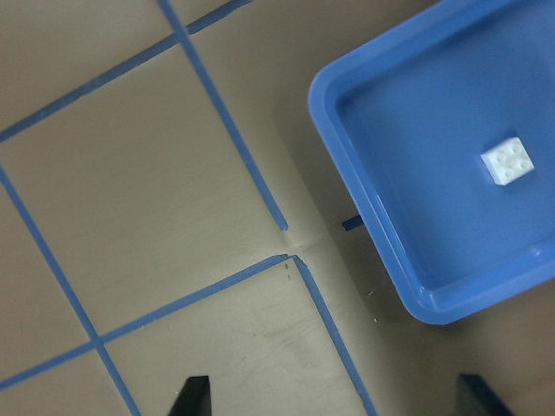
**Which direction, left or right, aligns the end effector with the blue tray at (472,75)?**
Right.

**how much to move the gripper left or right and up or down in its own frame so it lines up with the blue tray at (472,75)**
Right 15.0 centimeters; up 17.5 centimeters.

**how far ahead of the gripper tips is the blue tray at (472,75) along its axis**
27.3 centimeters.

